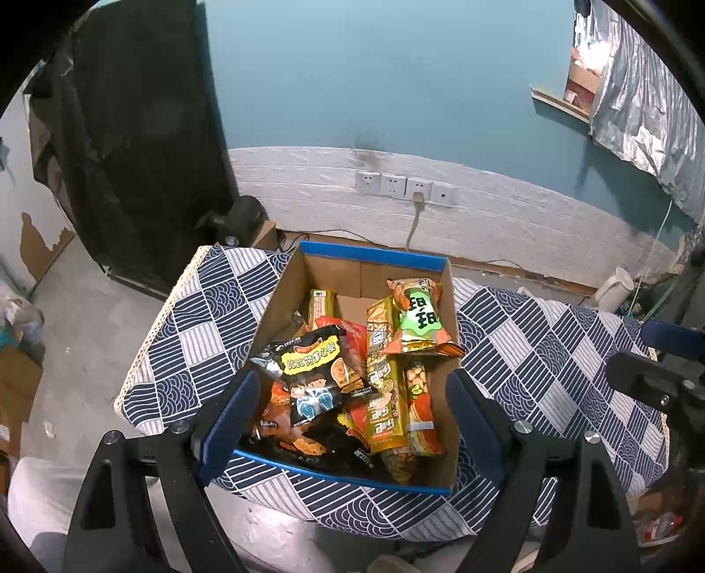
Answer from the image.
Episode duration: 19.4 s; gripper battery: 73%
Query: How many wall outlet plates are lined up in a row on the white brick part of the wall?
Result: There are four outlet plates in the row.
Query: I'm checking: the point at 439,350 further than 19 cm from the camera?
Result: yes
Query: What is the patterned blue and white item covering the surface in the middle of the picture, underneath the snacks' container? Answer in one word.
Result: Tablecloth
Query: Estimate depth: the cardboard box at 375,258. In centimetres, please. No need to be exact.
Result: 40 cm, roughly.
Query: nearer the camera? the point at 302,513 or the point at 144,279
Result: The point at 302,513 is nearer the lens.
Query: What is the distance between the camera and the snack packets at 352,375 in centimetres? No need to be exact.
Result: It's 25 cm away.
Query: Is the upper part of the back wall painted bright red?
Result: No, the upper part of the back wall is not red.
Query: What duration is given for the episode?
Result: 19.4 s
